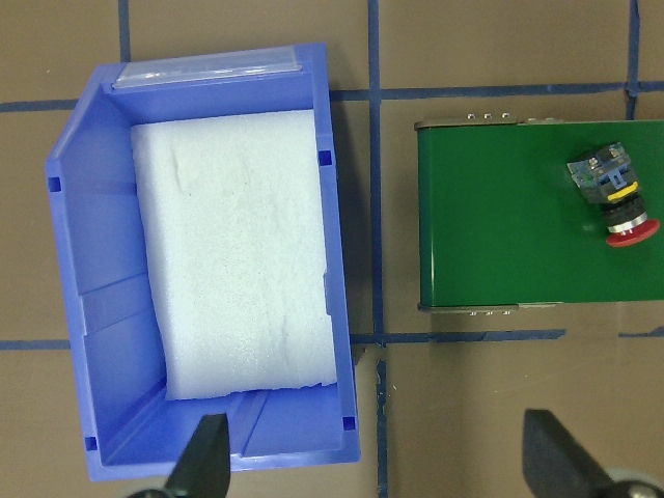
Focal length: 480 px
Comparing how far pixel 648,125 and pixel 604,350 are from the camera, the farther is pixel 604,350.
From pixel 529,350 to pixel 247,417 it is 11.1 in.
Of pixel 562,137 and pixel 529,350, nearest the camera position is pixel 562,137.
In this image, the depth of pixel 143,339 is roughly 16.9 in.
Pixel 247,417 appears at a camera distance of 16.1 in.
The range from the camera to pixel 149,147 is 17.2 in.
